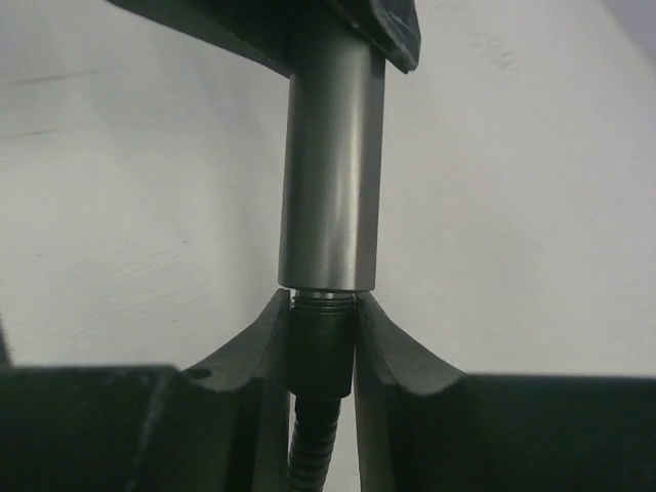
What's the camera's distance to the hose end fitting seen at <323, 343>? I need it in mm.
approximately 122 millimetres
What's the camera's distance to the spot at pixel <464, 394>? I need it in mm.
approximately 37 millimetres
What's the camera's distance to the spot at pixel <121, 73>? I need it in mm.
approximately 285 millimetres
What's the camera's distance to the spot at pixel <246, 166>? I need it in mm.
approximately 288 millimetres
